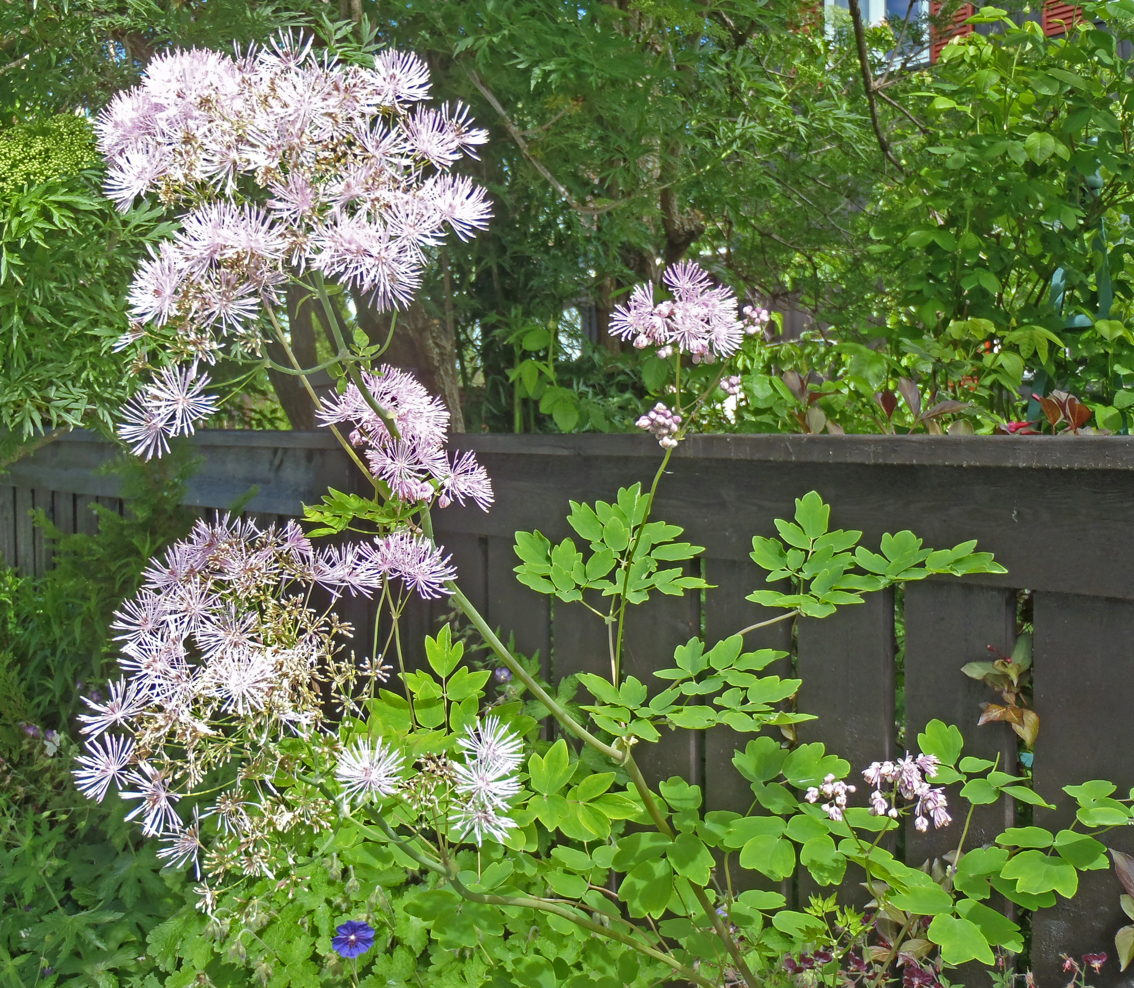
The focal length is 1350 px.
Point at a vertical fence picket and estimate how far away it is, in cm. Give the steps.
Position in the image: (848, 694)
Edges: (846, 899), (853, 606)
Span in pixels = sqrt((853 - 846)**2 + (899 - 606)**2) = 293 px
Actual span ~ 28.0 cm
Depth = focal length * actual span / span in pixels = 1350 * 28.0 / 293 = 129.0 cm
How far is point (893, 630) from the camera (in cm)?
127.0
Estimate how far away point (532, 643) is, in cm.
158.9
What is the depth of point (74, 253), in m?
1.255
